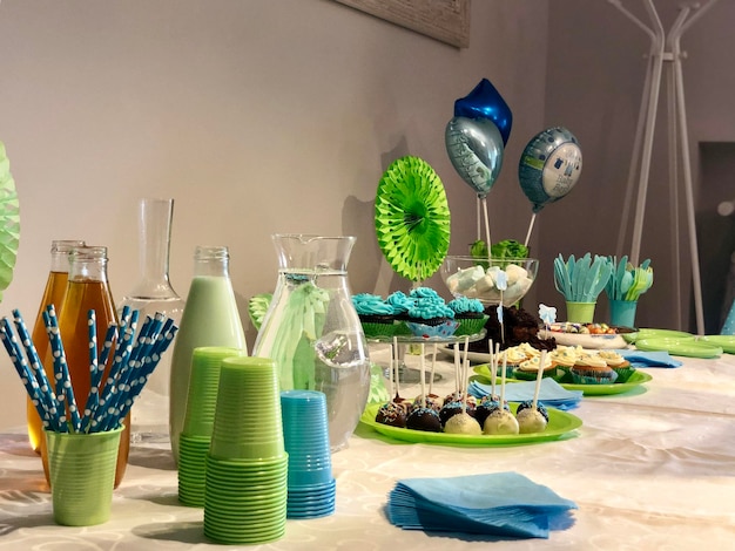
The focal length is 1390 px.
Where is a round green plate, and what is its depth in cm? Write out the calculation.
Pixel: (419, 436)
Edge pixels: (361, 420), (579, 427)
Size in pixels = sqrt((579 - 361)**2 + (427 - 420)**2) = 218 px
True size ~ 26.2 cm
Depth = focal length * true size / size in pixels = 1390 * 26.2 / 218 = 167.1 cm
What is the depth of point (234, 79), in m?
2.319
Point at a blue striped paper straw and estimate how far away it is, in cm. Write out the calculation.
Pixel: (61, 366)
Edge pixels: (47, 306), (76, 432)
Size in pixels = sqrt((76 - 47)**2 + (432 - 306)**2) = 129 px
True size ~ 11.7 cm
Depth = focal length * true size / size in pixels = 1390 * 11.7 / 129 = 126.1 cm
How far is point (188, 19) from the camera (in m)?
2.189
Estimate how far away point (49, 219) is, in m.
1.926
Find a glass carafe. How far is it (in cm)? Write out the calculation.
Pixel: (153, 304)
Edge pixels: (153, 440), (155, 201)
Size in pixels = sqrt((155 - 153)**2 + (440 - 201)**2) = 239 px
True size ~ 27.2 cm
Depth = focal length * true size / size in pixels = 1390 * 27.2 / 239 = 158.2 cm
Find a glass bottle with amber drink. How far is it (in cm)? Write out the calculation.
Pixel: (78, 328)
Edge pixels: (80, 249), (115, 485)
Size in pixels = sqrt((115 - 80)**2 + (485 - 249)**2) = 239 px
True size ~ 24.4 cm
Depth = focal length * true size / size in pixels = 1390 * 24.4 / 239 = 141.9 cm
